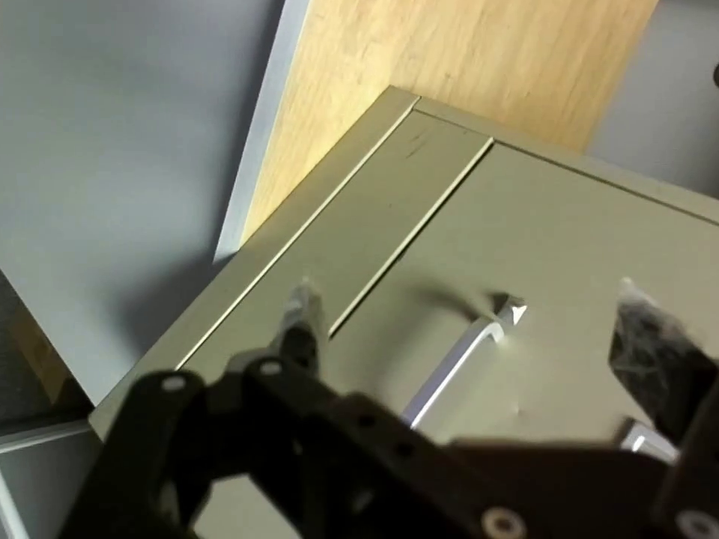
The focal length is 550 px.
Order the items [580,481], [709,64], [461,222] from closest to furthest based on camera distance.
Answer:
[580,481] < [461,222] < [709,64]

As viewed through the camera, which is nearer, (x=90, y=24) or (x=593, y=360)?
(x=593, y=360)

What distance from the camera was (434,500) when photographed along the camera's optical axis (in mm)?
72

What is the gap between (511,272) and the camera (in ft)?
1.235

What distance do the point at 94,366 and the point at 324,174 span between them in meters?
0.392

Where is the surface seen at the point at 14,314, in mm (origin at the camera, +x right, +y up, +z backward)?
(-811, -105, -1284)

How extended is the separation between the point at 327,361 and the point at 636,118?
1045 millimetres

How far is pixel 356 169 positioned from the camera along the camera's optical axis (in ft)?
1.550

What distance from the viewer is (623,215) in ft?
1.217

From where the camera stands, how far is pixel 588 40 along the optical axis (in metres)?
0.772

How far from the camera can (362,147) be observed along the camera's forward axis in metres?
0.482

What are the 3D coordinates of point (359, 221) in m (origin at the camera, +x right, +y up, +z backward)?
(0.000, 0.039, -0.441)

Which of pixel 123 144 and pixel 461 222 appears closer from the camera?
pixel 461 222

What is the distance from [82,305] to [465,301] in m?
0.530

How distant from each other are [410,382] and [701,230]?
0.207m

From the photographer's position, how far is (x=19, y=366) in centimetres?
136.3

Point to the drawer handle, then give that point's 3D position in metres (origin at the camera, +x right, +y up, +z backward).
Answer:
(446, 373), at (0.050, -0.060, -0.320)

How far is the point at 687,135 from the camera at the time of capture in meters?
1.105
